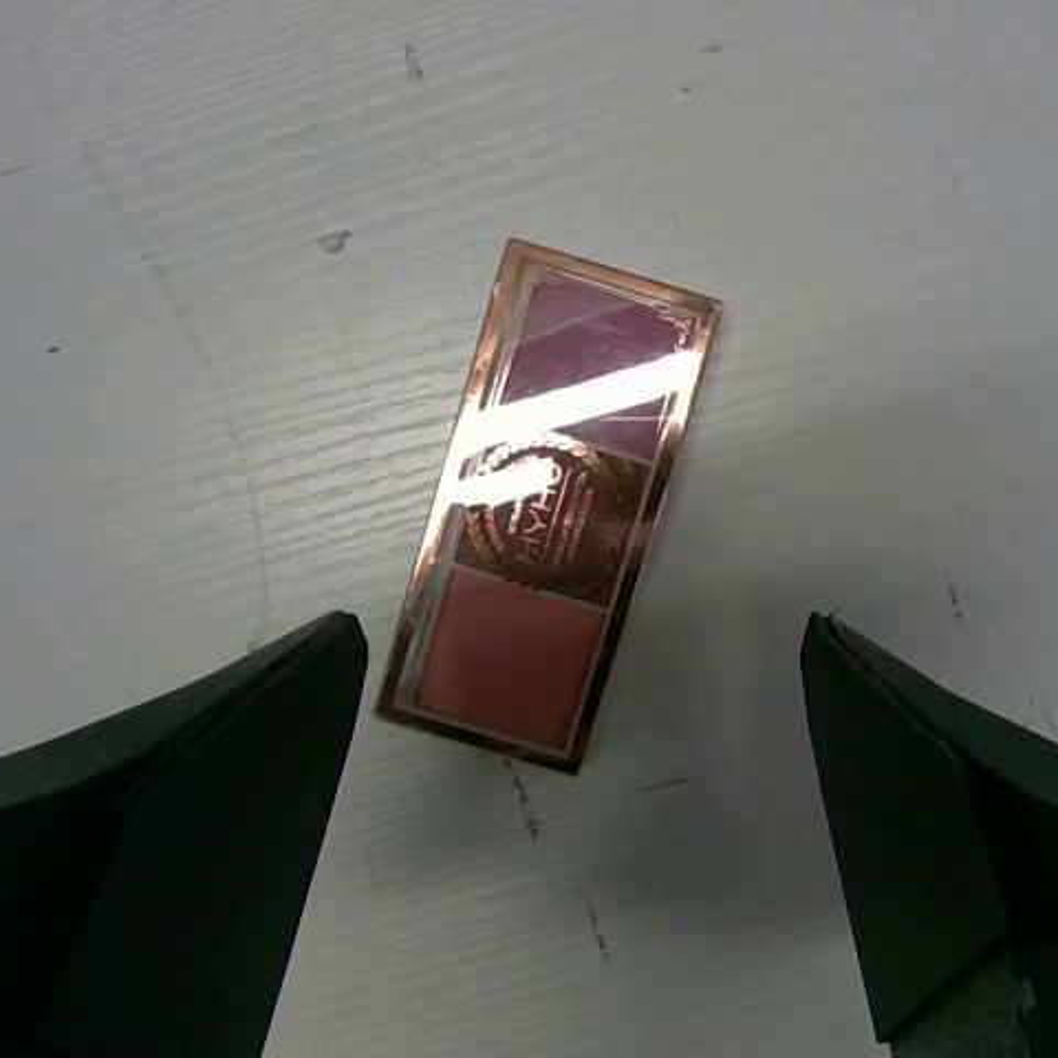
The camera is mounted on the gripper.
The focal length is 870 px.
A gripper closing on the mauve palette at (554, 532) needs an opening of about 46 mm.
Relative to the camera, the mauve palette at (554, 532) sits at a depth of 184 mm.
At full length, the mauve palette at (554, 532) measures close to 105 mm.
